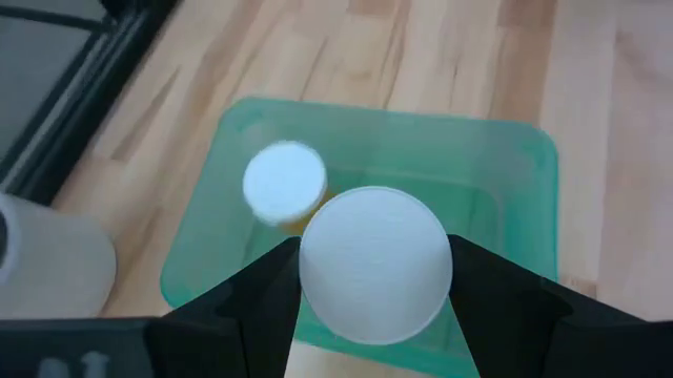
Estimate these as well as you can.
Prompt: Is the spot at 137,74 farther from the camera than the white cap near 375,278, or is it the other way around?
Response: spot at 137,74

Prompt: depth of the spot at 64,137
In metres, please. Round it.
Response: 0.29

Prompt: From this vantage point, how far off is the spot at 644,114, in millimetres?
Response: 233

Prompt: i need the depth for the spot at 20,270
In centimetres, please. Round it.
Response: 19

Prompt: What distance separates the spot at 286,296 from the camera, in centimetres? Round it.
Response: 9

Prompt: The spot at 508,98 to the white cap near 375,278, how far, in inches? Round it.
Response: 9

